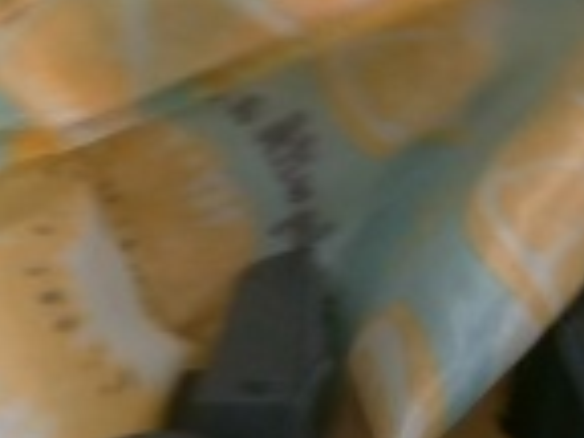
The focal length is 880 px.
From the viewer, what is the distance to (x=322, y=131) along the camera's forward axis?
0.302 feet

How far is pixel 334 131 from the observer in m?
0.092

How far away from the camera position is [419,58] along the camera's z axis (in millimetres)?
90

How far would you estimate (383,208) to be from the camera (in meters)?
0.095

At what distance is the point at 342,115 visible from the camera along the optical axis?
0.092m

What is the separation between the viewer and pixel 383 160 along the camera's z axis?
94mm

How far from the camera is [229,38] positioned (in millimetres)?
86

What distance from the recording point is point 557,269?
81 millimetres
